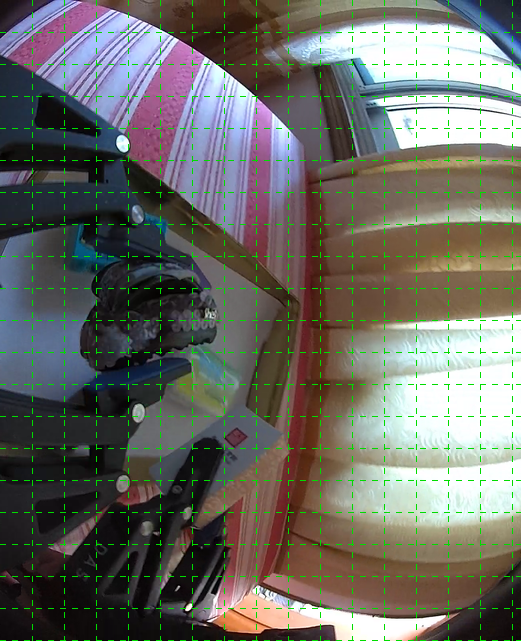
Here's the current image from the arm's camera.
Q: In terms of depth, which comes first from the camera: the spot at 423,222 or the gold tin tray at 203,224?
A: The gold tin tray at 203,224.
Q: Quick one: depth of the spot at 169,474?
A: Approximately 108 millimetres.
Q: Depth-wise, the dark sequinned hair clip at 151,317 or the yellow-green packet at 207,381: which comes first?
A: The dark sequinned hair clip.
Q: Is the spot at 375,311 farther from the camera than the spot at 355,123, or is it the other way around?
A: The spot at 355,123.
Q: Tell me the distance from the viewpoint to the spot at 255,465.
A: Approximately 115 millimetres.
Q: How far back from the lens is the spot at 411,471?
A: Approximately 293 millimetres.
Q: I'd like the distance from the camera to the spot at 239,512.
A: Approximately 292 millimetres.
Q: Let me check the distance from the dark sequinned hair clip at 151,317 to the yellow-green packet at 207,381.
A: Approximately 117 millimetres.
